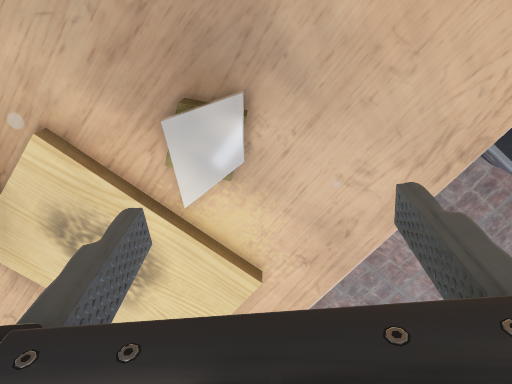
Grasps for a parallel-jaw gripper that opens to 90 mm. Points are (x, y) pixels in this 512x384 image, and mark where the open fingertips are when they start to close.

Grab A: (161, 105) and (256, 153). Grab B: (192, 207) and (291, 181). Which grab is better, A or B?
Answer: A

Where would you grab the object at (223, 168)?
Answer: [[164, 153], [260, 137]]

